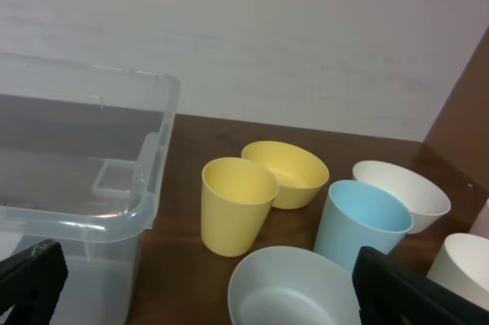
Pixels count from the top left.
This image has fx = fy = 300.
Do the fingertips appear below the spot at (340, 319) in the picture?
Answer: No.
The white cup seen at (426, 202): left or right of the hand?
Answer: Going by the photo, right.
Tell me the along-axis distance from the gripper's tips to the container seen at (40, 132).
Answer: 294 mm ahead.
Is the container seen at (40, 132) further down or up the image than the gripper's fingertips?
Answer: In the image, the container seen at (40, 132) appears further up.
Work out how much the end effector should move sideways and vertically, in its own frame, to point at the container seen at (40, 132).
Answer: Shift 213 mm left and 58 mm down.
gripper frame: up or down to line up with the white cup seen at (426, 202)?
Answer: It's down in the gripper's frame.
